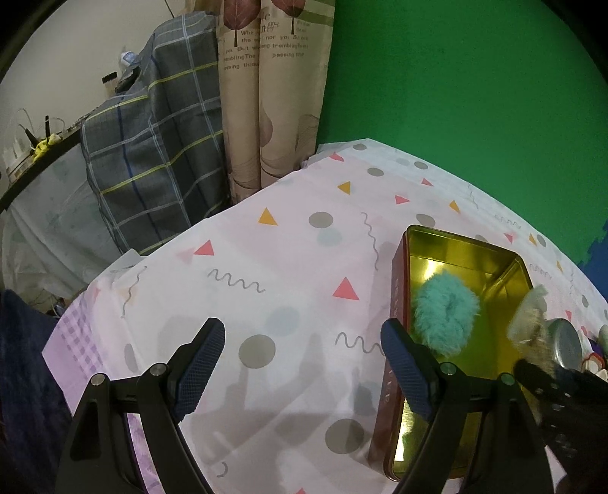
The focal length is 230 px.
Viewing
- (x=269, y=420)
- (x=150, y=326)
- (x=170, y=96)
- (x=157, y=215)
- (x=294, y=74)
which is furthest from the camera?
(x=157, y=215)

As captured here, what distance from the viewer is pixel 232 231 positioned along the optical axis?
11.38 inches

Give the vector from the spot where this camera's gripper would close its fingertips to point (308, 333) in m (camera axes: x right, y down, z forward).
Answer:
(0.005, 0.033, 0.073)

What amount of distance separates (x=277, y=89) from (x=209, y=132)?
0.346 m

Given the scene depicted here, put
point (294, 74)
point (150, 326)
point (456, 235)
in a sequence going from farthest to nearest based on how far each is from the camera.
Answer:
point (294, 74), point (456, 235), point (150, 326)

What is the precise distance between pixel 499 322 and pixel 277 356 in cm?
25.4

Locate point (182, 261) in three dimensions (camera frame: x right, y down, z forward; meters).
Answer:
(-0.145, 0.004, 0.257)

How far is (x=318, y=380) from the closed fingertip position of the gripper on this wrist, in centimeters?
8.2

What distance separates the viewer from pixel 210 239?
28.1 centimetres

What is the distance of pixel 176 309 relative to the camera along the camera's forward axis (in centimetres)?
21.5

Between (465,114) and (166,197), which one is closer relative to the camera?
(465,114)

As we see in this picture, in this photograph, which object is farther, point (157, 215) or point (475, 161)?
point (157, 215)

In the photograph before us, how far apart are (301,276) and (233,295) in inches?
2.91

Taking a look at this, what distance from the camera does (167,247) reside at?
26.8 cm

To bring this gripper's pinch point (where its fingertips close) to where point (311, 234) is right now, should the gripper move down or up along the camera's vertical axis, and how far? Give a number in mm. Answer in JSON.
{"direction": "up", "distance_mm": 64}

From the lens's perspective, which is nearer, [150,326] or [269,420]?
[269,420]

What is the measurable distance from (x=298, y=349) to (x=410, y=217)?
0.240 metres

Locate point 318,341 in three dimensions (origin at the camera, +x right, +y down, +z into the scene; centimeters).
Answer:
(1.4, 7.4, 20.0)

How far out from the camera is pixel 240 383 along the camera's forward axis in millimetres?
172

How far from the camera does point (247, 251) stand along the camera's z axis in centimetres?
26.8

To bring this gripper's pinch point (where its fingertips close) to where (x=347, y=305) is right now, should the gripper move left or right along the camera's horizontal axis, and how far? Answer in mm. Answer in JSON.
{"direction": "right", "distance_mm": 44}

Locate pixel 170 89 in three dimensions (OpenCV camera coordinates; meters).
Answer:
(-0.341, -0.434, 0.415)

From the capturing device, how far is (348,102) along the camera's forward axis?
1.610 feet

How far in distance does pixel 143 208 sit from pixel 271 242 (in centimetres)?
47.7

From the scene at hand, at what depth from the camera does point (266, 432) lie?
5.73 inches

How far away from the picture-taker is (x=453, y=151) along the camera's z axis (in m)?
0.386

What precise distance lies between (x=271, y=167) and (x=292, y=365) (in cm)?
37.8
